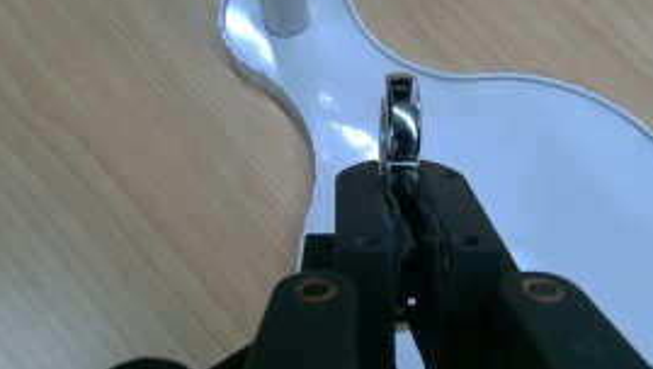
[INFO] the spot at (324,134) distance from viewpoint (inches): 9
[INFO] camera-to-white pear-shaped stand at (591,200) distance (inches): 8
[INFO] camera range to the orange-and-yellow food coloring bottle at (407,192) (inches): no orange-and-yellow food coloring bottle in view
